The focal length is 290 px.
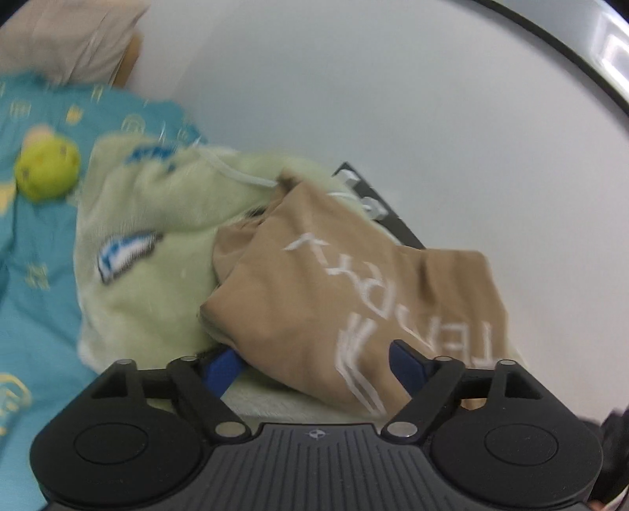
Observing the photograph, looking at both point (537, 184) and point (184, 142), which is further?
point (184, 142)

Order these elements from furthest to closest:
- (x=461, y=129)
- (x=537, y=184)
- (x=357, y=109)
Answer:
1. (x=357, y=109)
2. (x=461, y=129)
3. (x=537, y=184)

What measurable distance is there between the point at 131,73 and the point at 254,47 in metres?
0.60

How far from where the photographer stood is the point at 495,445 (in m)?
0.05

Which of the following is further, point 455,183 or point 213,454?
point 455,183

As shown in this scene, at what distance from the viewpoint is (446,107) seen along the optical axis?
1.401 ft

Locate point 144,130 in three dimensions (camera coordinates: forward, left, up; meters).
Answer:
(0.615, 0.458, 0.388)

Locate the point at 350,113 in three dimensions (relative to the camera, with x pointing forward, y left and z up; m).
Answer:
(0.536, -0.068, 0.333)

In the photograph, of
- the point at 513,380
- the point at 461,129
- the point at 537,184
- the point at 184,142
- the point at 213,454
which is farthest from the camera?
the point at 184,142

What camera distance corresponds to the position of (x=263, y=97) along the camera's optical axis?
663 millimetres

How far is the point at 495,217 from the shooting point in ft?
1.35

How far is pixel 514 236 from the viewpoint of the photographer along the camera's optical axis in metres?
0.40

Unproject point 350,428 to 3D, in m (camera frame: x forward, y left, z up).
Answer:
(0.063, -0.008, -0.036)

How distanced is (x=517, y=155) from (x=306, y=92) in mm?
470

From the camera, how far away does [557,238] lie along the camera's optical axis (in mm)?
353

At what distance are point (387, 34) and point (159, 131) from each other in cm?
62.4

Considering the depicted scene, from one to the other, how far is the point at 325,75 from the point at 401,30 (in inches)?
8.05

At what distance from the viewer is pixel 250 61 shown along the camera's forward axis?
2.241ft

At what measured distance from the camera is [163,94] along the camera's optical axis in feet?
3.26

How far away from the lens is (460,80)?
0.40 m

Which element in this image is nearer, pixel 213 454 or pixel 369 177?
pixel 213 454

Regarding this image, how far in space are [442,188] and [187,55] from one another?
118.1 centimetres

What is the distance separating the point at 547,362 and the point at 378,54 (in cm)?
67.3
